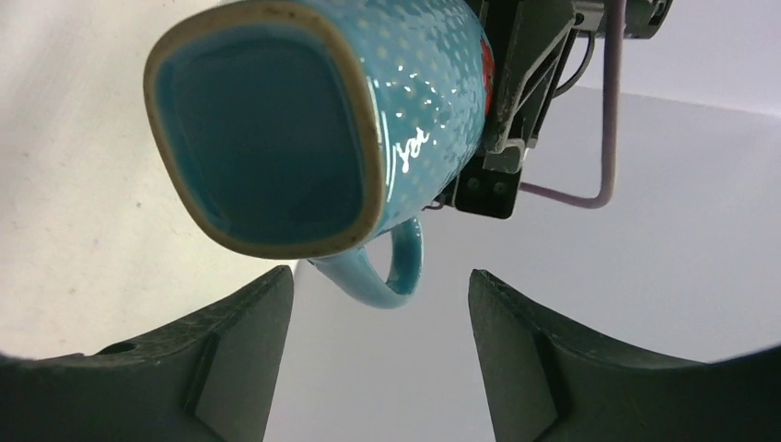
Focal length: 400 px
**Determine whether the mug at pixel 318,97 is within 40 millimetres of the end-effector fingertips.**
no

